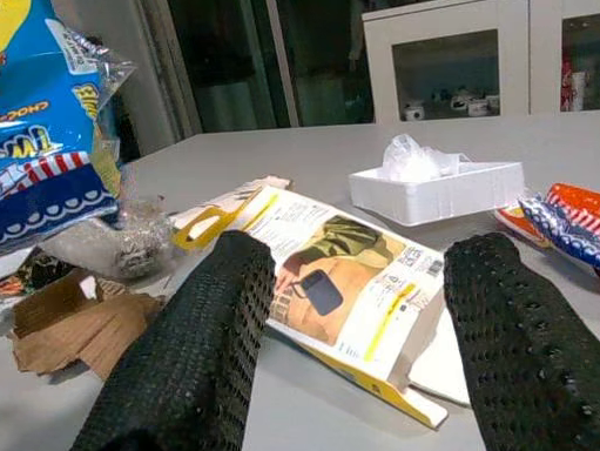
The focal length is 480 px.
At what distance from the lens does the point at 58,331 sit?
1.042ft

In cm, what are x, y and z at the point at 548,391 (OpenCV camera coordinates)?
(3.3, 2.2, 6.1)

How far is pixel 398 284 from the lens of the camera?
26.4 cm

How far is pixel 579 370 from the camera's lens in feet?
0.195

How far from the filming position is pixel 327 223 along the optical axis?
312 millimetres

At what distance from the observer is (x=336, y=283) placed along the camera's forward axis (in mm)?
262

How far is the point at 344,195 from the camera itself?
19.59 inches

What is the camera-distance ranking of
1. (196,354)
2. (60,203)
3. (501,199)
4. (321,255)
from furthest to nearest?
(501,199) → (321,255) → (60,203) → (196,354)

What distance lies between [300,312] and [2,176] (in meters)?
0.153

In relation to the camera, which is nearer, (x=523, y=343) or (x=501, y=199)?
(x=523, y=343)

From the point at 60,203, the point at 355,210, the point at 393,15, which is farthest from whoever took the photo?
the point at 393,15

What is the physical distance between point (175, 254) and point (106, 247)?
0.058 metres

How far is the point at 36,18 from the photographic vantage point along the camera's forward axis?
25.3 centimetres

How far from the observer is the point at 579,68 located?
101.6cm

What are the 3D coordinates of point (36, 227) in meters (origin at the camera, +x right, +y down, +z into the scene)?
(-0.118, 0.001, 0.220)

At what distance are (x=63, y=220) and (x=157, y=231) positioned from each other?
0.221 m

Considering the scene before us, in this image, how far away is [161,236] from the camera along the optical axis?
0.439 meters

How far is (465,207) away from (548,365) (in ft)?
1.002

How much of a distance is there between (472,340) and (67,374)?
28.6cm

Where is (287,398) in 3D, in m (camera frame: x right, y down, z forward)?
(-0.006, 0.088, 0.245)

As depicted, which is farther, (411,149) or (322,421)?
(411,149)

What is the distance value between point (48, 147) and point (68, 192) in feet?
0.075

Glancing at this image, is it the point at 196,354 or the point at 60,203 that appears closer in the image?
the point at 196,354
